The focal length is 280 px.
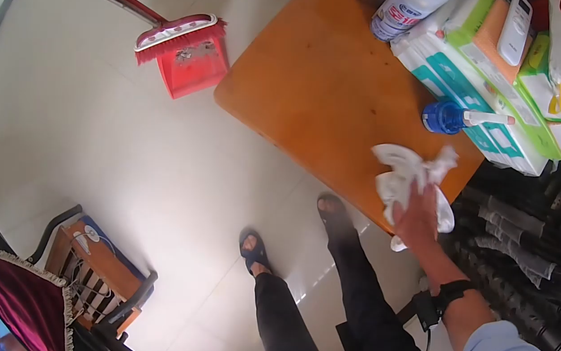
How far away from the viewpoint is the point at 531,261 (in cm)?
37.4

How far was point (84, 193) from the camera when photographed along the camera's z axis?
1107 mm

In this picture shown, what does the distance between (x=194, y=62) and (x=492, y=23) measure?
36.96 inches

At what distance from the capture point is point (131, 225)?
107.1 cm

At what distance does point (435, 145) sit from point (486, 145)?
0.12 meters

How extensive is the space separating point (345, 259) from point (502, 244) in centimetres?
45.5

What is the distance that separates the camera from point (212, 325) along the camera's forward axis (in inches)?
46.34

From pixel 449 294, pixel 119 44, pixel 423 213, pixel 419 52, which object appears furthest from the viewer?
pixel 119 44

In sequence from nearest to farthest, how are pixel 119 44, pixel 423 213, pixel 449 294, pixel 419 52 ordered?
pixel 449 294, pixel 419 52, pixel 423 213, pixel 119 44

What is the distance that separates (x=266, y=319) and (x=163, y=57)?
3.109ft

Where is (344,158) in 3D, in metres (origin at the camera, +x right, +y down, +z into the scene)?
(0.129, -0.035, 0.547)

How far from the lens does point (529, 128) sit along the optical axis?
33.1 cm

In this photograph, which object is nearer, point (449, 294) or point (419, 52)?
point (449, 294)

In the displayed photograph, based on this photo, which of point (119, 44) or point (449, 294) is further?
point (119, 44)

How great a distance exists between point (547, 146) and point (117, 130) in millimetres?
1366

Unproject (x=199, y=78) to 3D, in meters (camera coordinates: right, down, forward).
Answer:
(-0.303, -0.363, 0.947)

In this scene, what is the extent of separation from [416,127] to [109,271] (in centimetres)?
119.2

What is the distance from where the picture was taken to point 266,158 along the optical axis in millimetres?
997

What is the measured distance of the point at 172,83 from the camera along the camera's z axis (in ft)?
3.15

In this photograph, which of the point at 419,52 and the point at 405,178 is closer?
the point at 419,52

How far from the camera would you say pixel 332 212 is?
0.99 metres

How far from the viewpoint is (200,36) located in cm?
80.1

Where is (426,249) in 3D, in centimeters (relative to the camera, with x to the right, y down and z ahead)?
(28.3, 13.8, 46.4)
